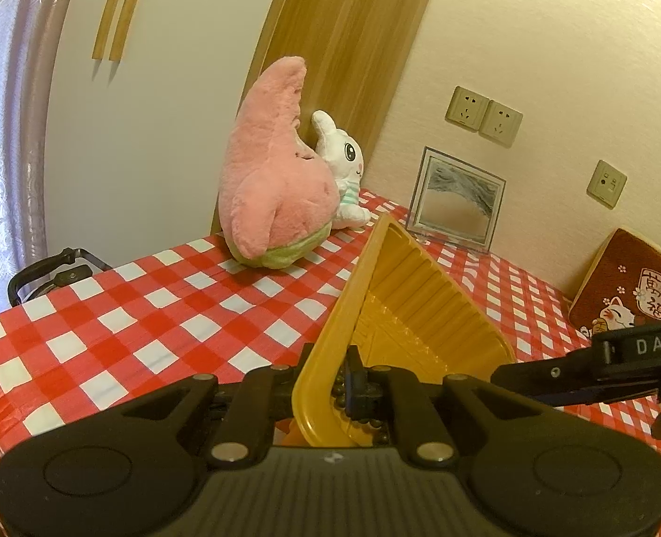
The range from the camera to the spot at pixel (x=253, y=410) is 3 in.
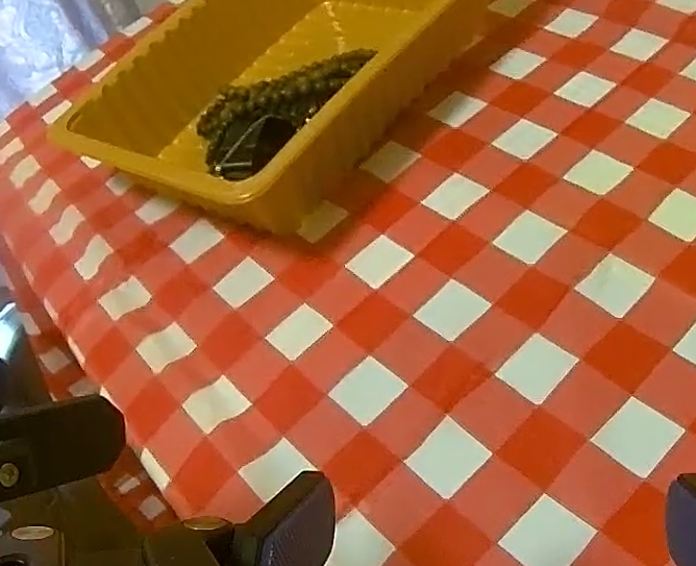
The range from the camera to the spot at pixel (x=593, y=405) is 12 in.
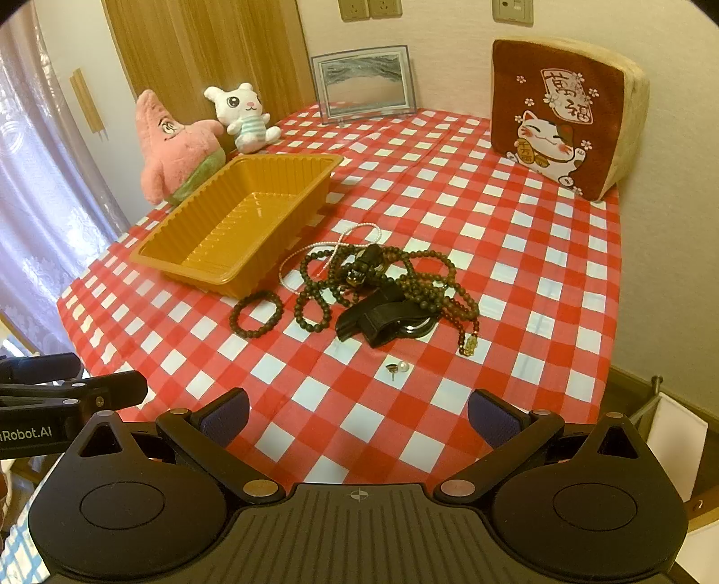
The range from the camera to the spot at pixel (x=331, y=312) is 14 in.
